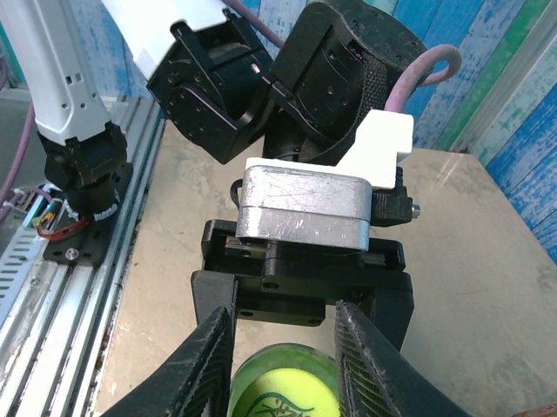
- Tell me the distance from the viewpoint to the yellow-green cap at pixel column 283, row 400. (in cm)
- 8.9 cm, roughly.
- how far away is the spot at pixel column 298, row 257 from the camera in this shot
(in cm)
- Depth: 15.9 cm.
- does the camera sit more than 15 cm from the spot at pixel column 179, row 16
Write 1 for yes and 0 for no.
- 1
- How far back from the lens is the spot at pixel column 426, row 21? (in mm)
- Its depth is about 638 mm.
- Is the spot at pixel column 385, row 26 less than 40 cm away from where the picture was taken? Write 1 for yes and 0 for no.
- 1
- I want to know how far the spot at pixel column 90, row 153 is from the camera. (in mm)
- 390 mm from the camera.
